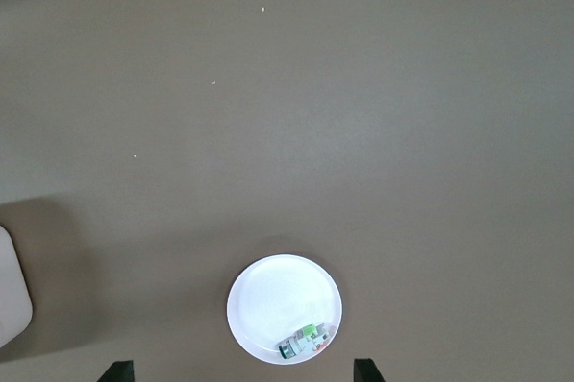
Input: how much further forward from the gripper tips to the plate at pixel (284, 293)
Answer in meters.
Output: 0.435 meters
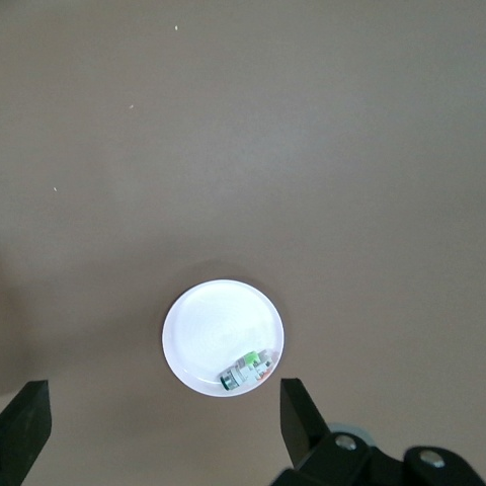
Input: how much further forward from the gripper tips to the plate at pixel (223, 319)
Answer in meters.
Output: 0.432 meters
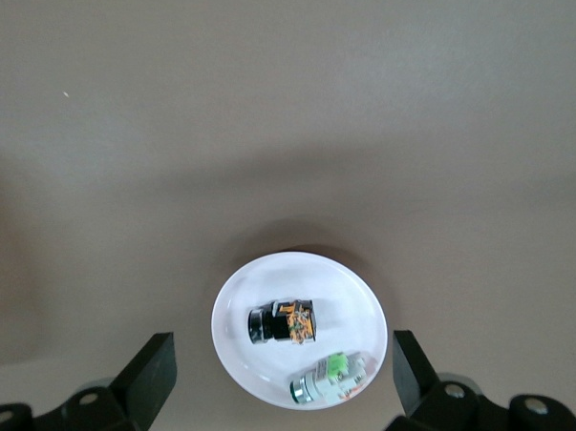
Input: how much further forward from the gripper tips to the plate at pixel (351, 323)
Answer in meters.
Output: 0.217 meters
